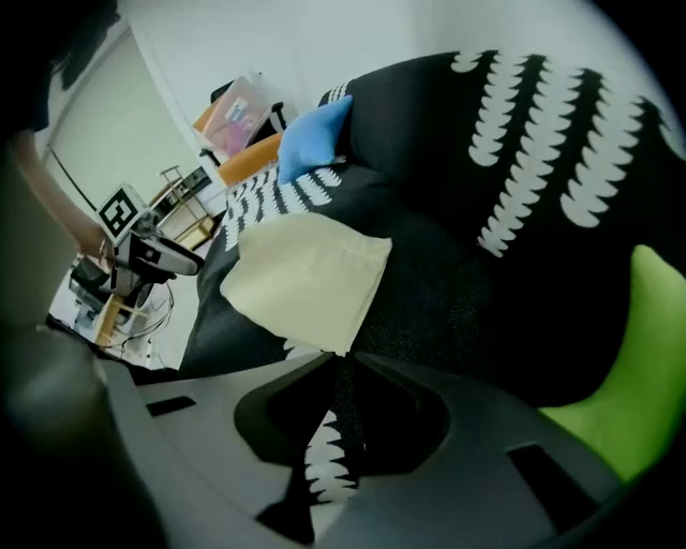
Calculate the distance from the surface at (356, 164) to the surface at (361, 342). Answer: Best guess: 19.0 inches.
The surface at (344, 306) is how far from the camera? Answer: That's 7.5 inches.
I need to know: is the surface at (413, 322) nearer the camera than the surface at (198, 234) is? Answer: yes
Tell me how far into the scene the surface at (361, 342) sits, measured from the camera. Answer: The depth is 6.6 inches.
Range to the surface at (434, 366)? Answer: I'd estimate 5.2 inches.
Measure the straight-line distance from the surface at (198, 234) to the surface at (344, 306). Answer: My estimate is 70.5 inches.
